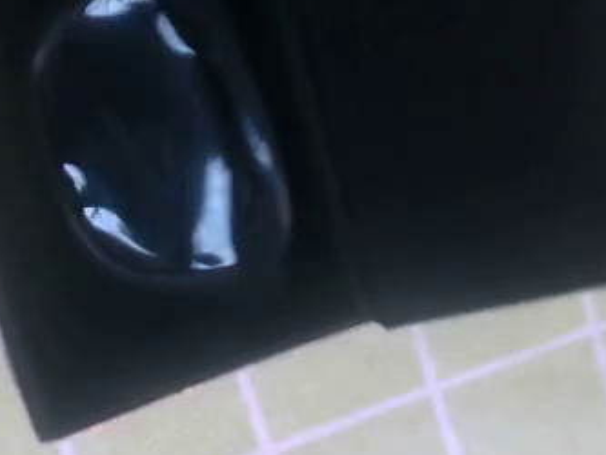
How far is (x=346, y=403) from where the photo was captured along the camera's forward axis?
254 millimetres

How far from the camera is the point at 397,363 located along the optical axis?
0.255 meters

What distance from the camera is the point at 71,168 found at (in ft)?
0.623

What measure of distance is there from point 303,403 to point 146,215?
3.02 inches

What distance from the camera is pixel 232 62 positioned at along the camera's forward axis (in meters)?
0.191

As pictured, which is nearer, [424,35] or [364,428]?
[424,35]

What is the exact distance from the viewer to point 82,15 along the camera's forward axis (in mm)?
185

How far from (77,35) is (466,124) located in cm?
6.8

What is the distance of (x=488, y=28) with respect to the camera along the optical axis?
0.602 feet

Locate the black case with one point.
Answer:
(503, 11)

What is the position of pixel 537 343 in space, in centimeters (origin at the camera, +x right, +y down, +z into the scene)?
(5.5, 2.7, 26.0)

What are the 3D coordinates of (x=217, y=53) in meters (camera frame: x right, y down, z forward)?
(-0.015, -0.030, 0.191)

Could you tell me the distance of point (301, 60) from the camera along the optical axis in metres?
0.188

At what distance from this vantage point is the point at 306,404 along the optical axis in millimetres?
253

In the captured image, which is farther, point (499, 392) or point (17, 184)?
point (499, 392)

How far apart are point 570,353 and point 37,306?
131 mm
